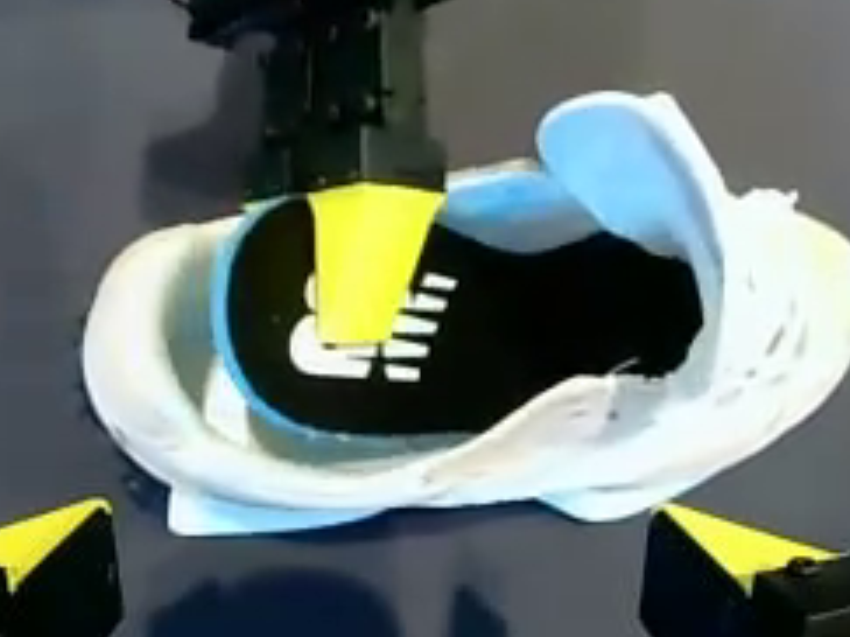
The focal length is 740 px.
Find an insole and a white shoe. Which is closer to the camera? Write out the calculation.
Insole: at (501, 323), depth ≈ 18.6 cm
White shoe: at (743, 404), depth ≈ 22.0 cm
Comparison: 18.6 < 22.0
Answer: insole
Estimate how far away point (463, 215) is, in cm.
18.9
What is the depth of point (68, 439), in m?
0.253
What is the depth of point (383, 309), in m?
0.169
